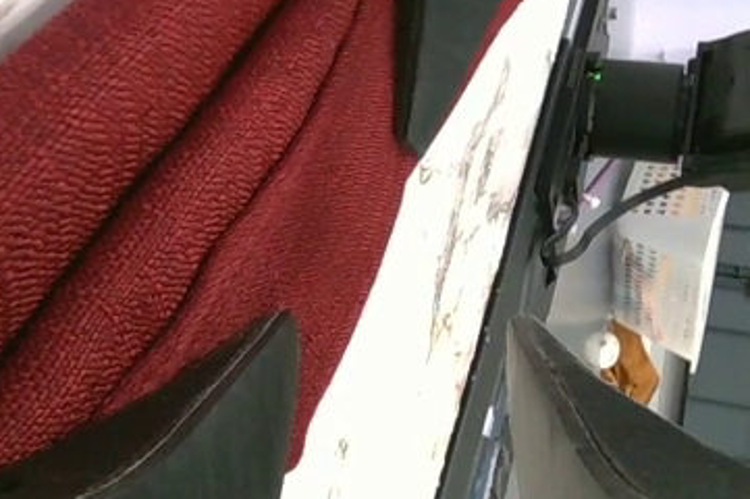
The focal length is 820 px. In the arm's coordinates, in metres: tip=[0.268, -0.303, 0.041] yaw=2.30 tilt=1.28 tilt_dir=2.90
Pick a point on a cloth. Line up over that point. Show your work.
Cloth: pixel (179, 167)
Where the gripper would land: (241, 308)
Gap right in the image: about -0.030 m
Gap up in the image: about 0.035 m
Image right, in the arm's axes = (cos(yaw), sin(yaw)) = (cos(2.30), sin(2.30)) = (-0.666, 0.746)
Image up, in the arm's axes = (-sin(yaw), cos(yaw)) = (-0.746, -0.666)
Move = gap right * image right + gap up * image up = -0.030 * (-0.666, 0.746) + 0.035 * (-0.746, -0.666) = (-0.006, -0.046) m
Goal = tip + move = (0.268, -0.303) + (-0.006, -0.046) = (0.262, -0.349) m
Distance to move = sqrt((-0.006)^2 + (-0.046)^2) = 0.046 m
Lined up before the move (within 0.02 m)? 0.046 >= 0.02, so no
